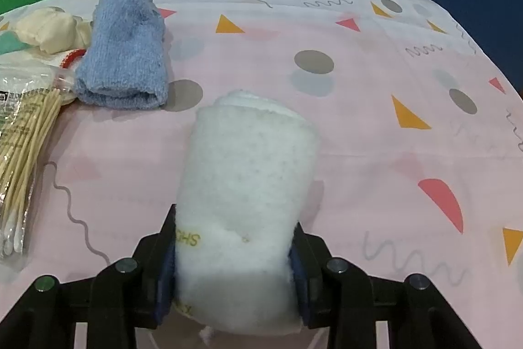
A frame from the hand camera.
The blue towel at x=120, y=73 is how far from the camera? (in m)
about 0.151 m
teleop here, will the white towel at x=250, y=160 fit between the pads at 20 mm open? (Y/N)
N
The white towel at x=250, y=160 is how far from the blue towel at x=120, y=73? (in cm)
about 10.2 cm
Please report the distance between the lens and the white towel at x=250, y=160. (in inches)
about 3.5 in
